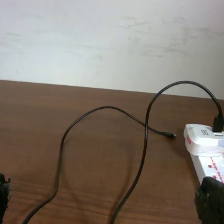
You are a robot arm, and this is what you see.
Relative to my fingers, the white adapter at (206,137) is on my right.
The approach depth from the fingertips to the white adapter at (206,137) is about 21.4 cm.
